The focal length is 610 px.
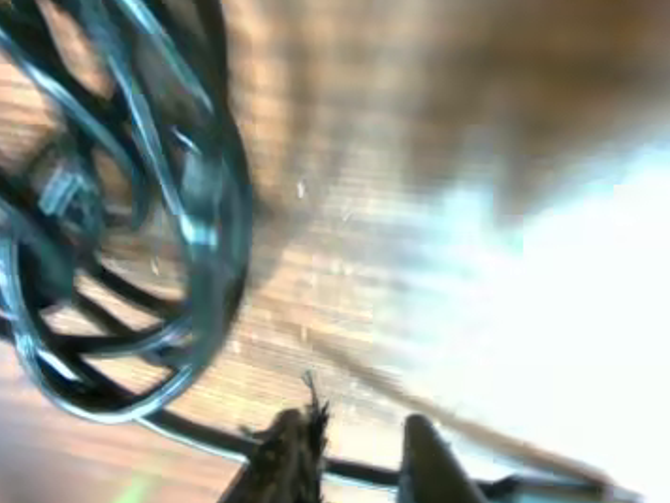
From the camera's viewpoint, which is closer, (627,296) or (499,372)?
(627,296)

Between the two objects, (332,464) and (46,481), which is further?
(46,481)

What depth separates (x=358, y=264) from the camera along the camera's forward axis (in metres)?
0.13

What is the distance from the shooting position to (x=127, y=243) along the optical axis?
155 mm

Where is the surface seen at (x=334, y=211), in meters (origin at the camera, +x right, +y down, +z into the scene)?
(0.000, -0.008, 0.122)

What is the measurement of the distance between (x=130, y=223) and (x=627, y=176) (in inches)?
4.20

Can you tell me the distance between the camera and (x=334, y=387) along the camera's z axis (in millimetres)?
159

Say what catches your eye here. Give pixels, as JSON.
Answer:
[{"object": "plug strand", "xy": [561, 490]}]

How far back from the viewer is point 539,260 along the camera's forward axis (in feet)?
0.36

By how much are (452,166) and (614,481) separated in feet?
0.28

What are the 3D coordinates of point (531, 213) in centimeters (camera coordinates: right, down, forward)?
(3.4, -0.7, 10.3)

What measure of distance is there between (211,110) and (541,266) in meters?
0.06

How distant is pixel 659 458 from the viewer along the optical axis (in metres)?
0.13

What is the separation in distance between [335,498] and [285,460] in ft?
0.43

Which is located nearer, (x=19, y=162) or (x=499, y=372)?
(x=499, y=372)

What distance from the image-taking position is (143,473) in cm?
24.8

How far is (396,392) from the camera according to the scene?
0.15 m

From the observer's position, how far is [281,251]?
0.444 feet
